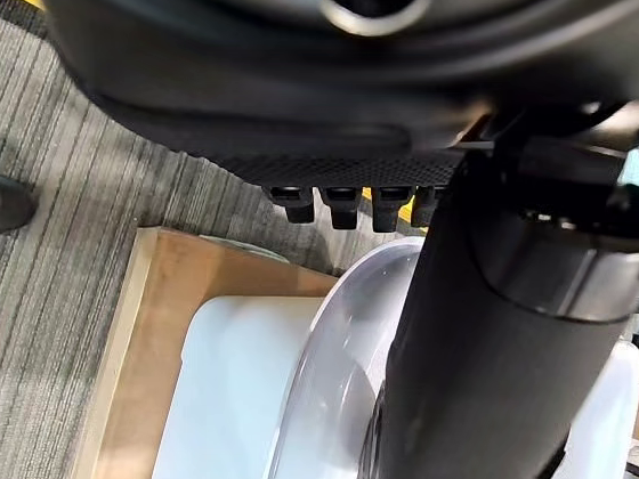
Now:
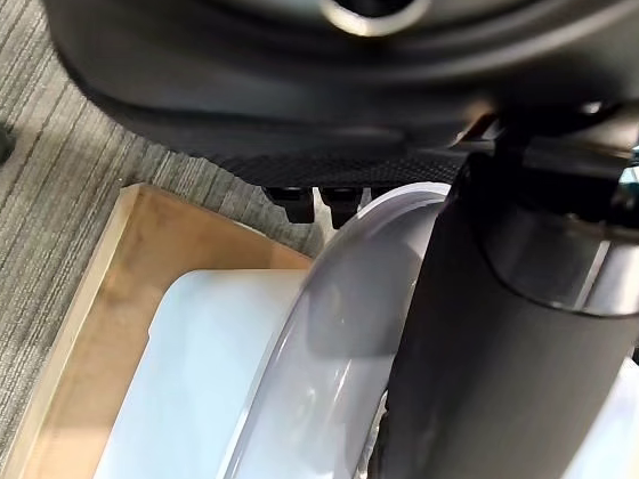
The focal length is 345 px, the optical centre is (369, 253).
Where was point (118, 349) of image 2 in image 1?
[156, 375]
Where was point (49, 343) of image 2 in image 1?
[92, 375]
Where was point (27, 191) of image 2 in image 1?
[55, 241]
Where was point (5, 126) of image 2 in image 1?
[27, 185]
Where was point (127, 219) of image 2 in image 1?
[150, 261]
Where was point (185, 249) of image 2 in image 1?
[203, 279]
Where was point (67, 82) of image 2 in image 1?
[76, 135]
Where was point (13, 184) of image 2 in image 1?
[41, 236]
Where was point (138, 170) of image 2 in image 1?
[150, 208]
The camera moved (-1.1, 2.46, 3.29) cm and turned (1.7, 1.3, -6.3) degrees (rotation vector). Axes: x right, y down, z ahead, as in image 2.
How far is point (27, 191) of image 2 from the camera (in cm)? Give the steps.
Match in image 1: (55, 241)
Lens distortion: small
Without the rotation = (55, 241) rotated by (-1.7, -1.3, 6.3) degrees = (44, 216)
Shift in y = 216 - 191 = 25 px
Pixels from centre = 216 - 253 = -37 px
Depth = (focal length * move down - pixels from centre * move ahead) / shift = (345 * 2.46 - (-37) * 3.29) / 25 = (848.7 - (-121.73)) / 25 = 970.43 / 25 = 38.8 cm
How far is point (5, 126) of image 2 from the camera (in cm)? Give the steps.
Match in image 1: (27, 185)
Lens distortion: too large to triangulate
Estimated depth ~ 36.0 cm
